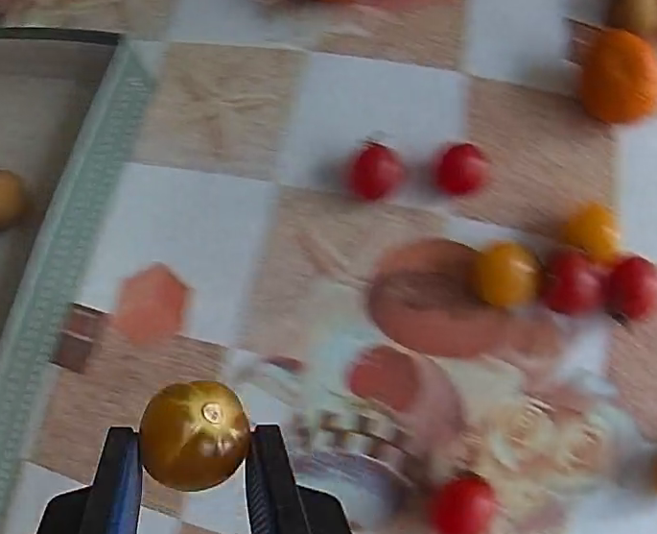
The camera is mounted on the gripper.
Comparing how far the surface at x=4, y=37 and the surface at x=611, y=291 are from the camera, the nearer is the surface at x=611, y=291.
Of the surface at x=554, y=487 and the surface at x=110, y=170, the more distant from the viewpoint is the surface at x=110, y=170.
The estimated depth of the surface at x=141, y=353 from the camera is 20.4 centimetres.
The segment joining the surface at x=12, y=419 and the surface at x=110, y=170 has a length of 10.2 centimetres.
